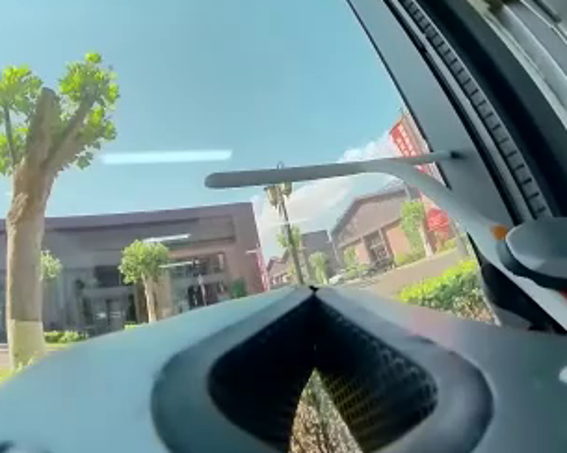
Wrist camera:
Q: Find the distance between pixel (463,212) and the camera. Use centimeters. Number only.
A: 13.1
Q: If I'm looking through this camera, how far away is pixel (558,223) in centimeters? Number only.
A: 8.9
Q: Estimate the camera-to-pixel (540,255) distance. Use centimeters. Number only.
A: 8.6
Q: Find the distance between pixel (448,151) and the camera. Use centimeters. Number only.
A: 24.9
